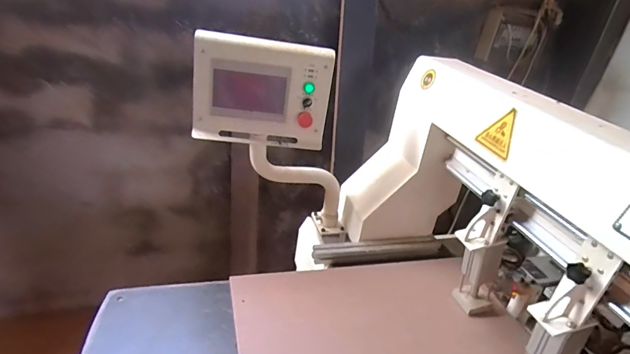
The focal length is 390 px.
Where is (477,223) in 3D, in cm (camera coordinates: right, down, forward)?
(37.6, 10.8, 90.8)

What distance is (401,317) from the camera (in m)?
0.99

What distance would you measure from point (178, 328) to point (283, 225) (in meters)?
1.03

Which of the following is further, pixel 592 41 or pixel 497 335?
pixel 592 41

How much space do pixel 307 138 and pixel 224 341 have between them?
55.1 centimetres

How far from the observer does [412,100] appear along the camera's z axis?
114.4 cm

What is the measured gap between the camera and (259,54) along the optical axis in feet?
3.30

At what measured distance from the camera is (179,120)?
1.53 m

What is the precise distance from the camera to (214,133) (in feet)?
3.49

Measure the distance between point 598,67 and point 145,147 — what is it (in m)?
1.80

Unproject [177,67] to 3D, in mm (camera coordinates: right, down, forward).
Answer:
(-508, -403, 1449)

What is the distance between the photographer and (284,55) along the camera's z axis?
1005mm

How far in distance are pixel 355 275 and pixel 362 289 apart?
53 millimetres

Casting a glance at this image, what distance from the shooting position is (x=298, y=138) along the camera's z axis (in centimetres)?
108.8

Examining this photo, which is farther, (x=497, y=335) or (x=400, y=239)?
(x=400, y=239)

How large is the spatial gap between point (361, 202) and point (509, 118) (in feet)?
1.71

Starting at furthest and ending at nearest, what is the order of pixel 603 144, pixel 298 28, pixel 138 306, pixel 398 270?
pixel 298 28, pixel 398 270, pixel 138 306, pixel 603 144

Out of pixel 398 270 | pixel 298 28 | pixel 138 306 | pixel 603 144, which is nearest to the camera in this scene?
pixel 603 144

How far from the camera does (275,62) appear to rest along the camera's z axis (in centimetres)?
101.6

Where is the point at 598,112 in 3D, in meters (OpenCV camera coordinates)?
(1.116, -0.256, 1.547)

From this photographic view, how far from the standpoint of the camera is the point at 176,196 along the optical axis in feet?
5.47

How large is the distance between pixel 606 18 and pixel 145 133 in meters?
1.81

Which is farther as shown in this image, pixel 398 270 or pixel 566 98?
pixel 566 98
